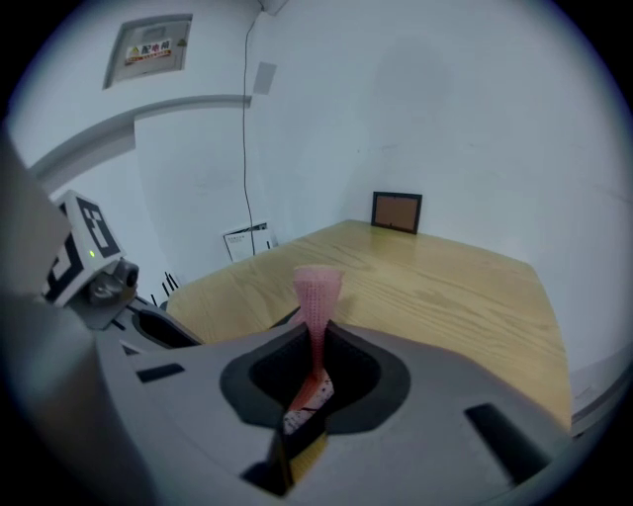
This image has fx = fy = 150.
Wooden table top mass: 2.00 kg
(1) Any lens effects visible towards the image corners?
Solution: Yes, fisheye distortion and dark corners.
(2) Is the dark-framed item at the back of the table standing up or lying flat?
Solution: It's standing upright near the wall.
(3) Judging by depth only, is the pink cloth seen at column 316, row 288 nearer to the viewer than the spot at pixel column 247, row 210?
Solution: Yes.
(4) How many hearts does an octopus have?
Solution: An octopus has three hearts.
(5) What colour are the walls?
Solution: The walls are white.
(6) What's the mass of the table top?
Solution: The table top's mass is 2.00 kg.
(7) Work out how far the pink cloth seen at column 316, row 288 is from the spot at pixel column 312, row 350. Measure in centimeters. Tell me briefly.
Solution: ~4.5 cm
